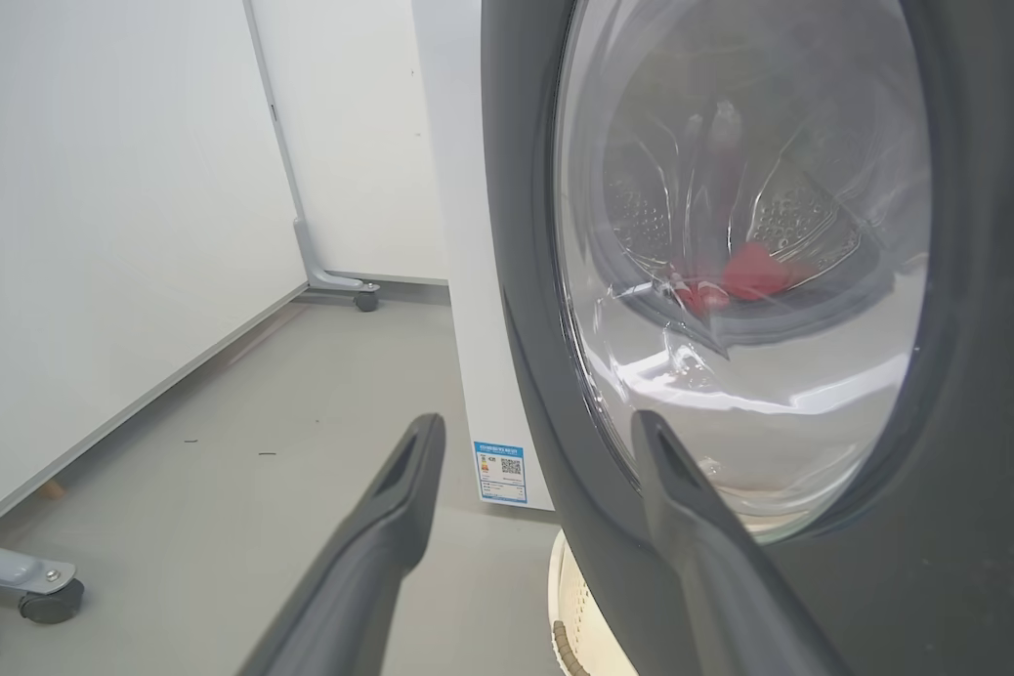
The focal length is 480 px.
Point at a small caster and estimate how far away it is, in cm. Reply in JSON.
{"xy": [49, 609], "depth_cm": 53.6}
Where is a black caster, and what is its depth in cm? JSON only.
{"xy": [366, 299], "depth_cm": 120.9}
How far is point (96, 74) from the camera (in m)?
0.714
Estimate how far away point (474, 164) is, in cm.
39.1
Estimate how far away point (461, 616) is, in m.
0.528
